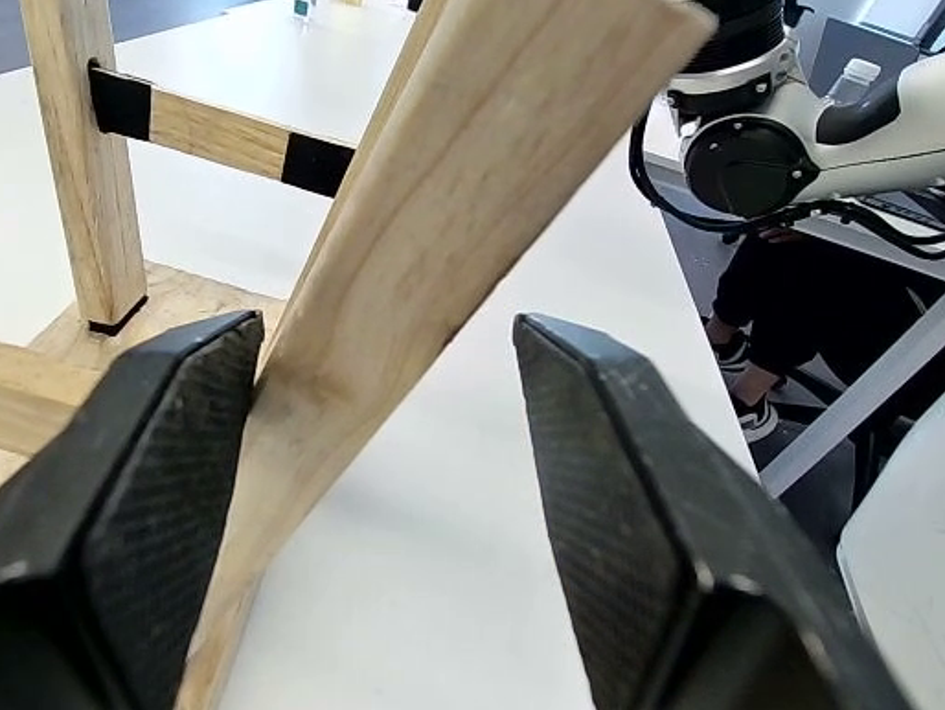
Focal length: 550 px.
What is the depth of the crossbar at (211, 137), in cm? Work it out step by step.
Real span ≈ 2.1 cm
Endpoints: (205, 158), (221, 109)
Span in pixels = √((221 − 205)² + (158 − 109)²) = 52 px
Depth = focal length × real span / span in pixels = 550 × 2.1 / 52 = 22.2 cm
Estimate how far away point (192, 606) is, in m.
0.07
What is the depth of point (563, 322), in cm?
9.2
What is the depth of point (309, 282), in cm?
8.5
